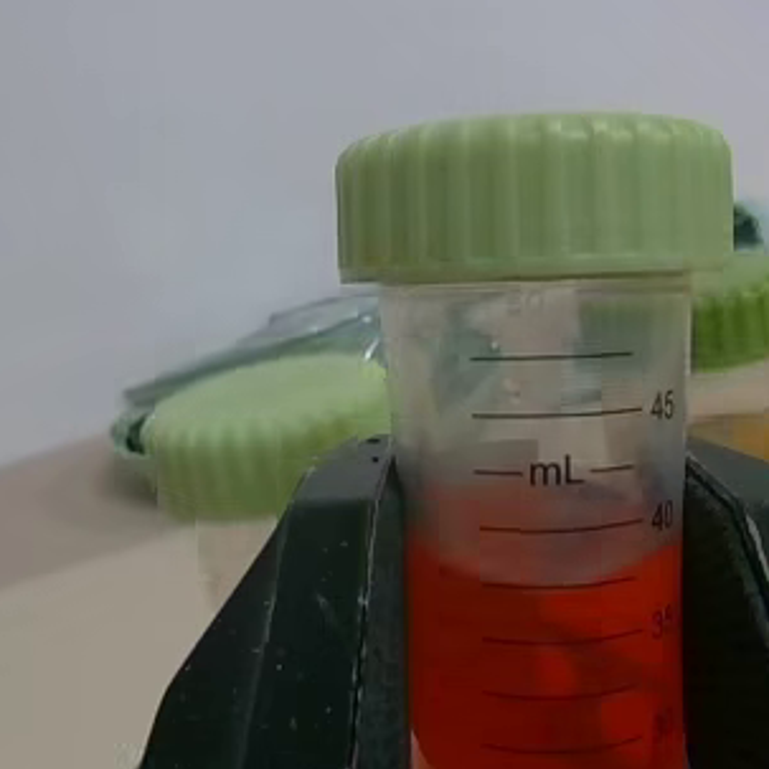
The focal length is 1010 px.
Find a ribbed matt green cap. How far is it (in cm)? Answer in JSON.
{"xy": [486, 199], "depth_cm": 7.6}
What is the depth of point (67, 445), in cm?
57.1
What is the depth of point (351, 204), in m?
0.085
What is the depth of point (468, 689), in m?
0.089
